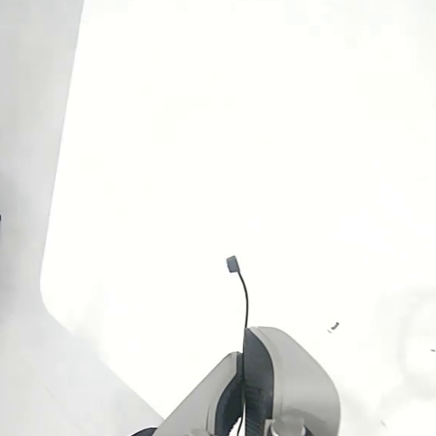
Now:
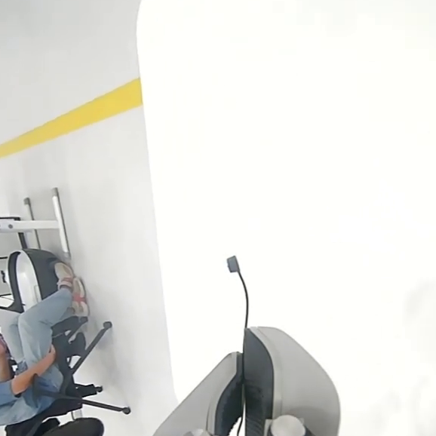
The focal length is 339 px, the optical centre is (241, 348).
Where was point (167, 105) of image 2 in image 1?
out of view
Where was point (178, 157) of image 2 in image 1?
[115, 13]
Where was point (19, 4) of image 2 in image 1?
out of view
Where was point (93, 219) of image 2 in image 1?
[13, 86]
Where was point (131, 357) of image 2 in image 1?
[15, 264]
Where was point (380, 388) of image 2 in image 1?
[230, 309]
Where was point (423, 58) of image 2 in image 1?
[346, 8]
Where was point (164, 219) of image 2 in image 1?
[81, 80]
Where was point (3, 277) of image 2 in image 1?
out of view
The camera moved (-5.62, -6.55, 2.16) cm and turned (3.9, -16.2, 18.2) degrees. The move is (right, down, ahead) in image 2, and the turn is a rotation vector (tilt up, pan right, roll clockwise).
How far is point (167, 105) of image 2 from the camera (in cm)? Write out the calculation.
In image 1: out of view, so can't triangulate
Depth ≈ 41.9 cm
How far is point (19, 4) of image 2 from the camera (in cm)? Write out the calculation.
In image 1: out of view, so can't triangulate
Depth ≈ 203.8 cm
